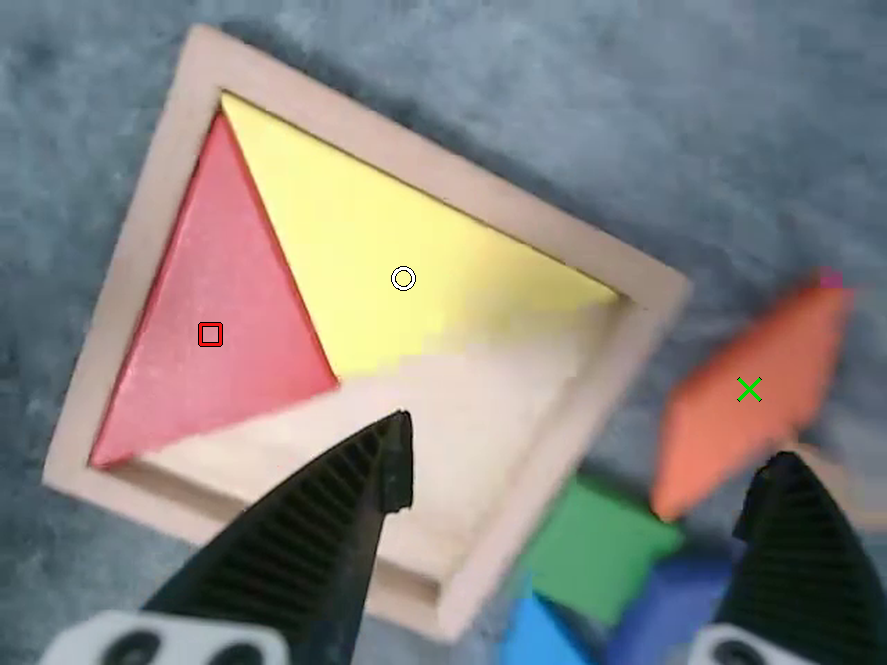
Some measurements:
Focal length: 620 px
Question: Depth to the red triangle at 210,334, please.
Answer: 15.2 centimeters, roughly.

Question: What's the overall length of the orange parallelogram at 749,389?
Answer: About 6.1 centimeters.

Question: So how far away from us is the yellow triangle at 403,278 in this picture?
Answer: 14.6 centimeters or so.

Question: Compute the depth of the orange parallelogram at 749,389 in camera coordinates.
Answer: Roughly 15.4 centimeters.

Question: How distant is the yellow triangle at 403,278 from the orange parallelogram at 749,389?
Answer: Best guess: 8.9 centimeters.

